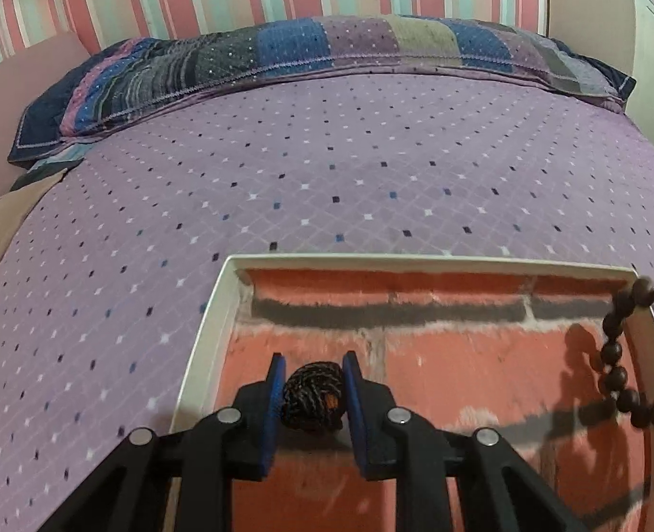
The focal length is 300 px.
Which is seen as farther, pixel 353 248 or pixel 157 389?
pixel 353 248

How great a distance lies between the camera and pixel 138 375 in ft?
0.56

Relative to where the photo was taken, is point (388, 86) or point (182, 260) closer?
point (182, 260)

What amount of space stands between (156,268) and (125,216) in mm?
135

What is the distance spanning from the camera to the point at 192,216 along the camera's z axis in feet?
0.93

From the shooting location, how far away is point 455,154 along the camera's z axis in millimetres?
308

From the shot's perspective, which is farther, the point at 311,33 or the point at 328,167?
the point at 311,33

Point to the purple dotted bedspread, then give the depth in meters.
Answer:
[311,170], 0.305 meters

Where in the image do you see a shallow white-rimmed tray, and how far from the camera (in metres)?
[209,323], 0.159 metres

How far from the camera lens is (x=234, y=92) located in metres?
0.58

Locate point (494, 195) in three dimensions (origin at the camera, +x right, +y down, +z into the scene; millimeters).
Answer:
(166, -71, 254)

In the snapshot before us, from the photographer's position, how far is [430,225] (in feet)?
0.76

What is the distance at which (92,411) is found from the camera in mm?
151

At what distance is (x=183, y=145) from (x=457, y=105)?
1.550 feet

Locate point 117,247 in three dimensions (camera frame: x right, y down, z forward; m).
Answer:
(-0.233, -0.024, 0.269)

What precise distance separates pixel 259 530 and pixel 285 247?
200mm

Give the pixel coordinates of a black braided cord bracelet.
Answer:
[314, 394]

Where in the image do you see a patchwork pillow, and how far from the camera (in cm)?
(292,59), 55.9 cm

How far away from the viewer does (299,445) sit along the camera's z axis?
0.14 meters

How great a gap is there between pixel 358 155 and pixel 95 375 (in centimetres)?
34.0

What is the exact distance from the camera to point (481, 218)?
0.23 meters
